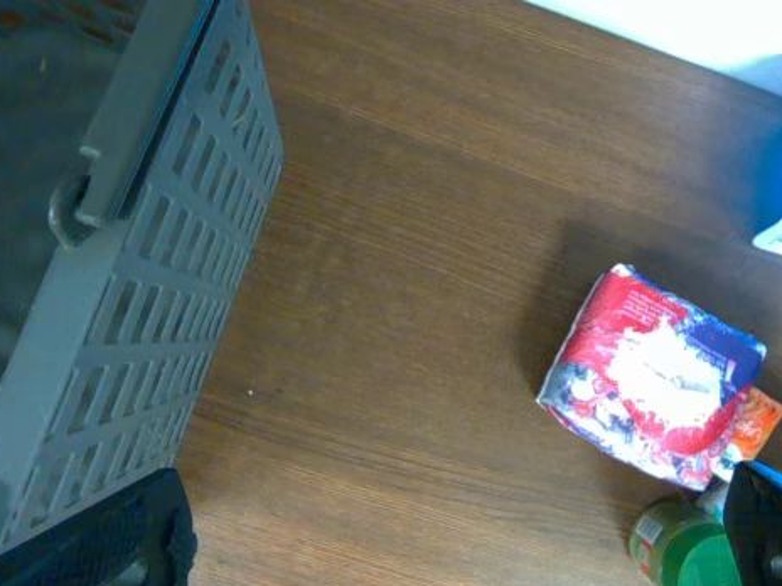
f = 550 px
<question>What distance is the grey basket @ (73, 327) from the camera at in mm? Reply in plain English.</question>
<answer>The range from the camera to the grey basket is 163 millimeters.</answer>
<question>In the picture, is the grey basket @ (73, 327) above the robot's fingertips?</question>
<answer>Yes.</answer>
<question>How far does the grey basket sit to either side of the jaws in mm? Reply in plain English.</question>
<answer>The sideways correction needed to align the end effector with the grey basket is 117 millimeters left.</answer>
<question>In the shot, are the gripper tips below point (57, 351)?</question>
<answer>Yes.</answer>
